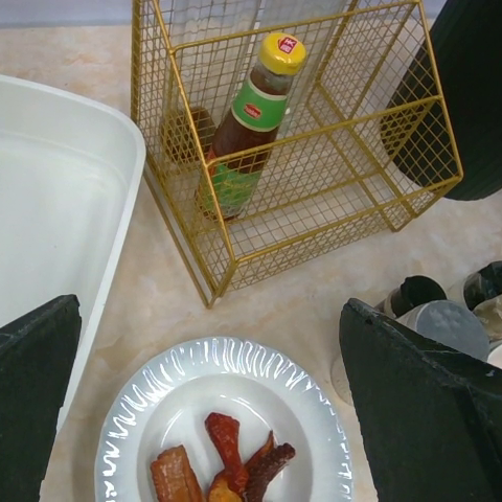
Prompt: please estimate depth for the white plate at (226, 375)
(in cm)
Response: The white plate at (226, 375) sits about 40.1 cm away.

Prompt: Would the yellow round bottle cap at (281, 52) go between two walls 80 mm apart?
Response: Yes

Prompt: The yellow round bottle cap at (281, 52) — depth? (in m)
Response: Close to 0.309 m.

